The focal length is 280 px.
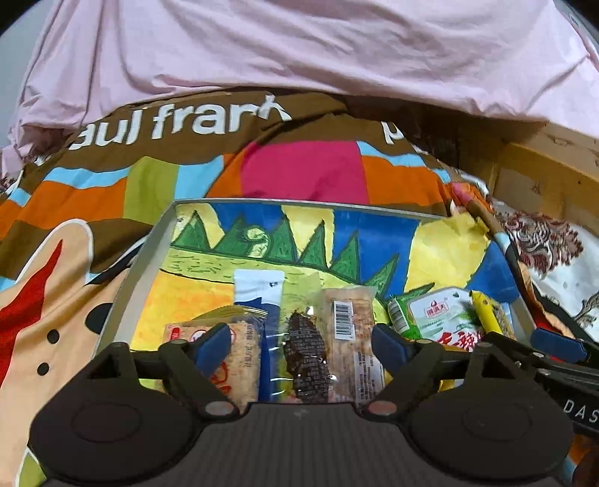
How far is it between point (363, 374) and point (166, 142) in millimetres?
335

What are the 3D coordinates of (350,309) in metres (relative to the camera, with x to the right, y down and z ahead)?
(0.034, 0.034, 0.188)

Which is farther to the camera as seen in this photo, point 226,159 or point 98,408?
point 226,159

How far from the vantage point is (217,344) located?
11.9 centimetres

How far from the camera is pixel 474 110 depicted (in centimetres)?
34.8

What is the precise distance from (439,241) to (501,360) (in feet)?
0.71

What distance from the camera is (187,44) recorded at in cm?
36.5

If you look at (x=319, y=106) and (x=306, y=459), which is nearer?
(x=306, y=459)

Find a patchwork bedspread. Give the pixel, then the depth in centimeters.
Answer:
[300, 176], 29.7 centimeters

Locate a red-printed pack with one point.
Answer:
(187, 333)

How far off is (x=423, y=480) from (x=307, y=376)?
0.12 metres

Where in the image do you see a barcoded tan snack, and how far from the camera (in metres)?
(348, 326), 0.178 metres

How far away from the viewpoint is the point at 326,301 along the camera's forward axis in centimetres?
19.5

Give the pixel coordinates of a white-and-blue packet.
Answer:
[258, 289]

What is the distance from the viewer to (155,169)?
0.27 metres

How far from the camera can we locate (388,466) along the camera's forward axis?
4.0 cm

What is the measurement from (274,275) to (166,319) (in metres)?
0.10

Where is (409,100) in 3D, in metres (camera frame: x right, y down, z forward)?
(0.173, -0.256, 0.368)

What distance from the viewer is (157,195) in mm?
265

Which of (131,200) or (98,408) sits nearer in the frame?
(98,408)

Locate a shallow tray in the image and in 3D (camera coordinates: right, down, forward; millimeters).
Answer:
[150, 255], at (-138, -4, 226)

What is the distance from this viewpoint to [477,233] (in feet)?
0.85
